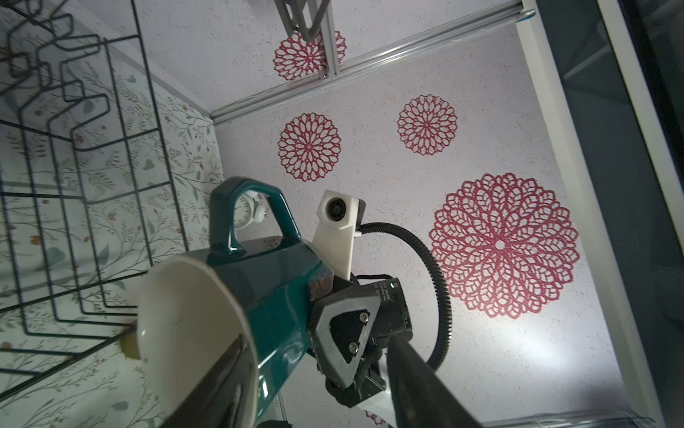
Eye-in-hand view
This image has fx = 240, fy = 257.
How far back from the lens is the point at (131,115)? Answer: 46.4cm
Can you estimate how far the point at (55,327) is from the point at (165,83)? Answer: 54.5cm
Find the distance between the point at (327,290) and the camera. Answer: 16.8cm
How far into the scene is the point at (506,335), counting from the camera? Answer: 66.5cm
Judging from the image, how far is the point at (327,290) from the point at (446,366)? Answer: 72.9cm
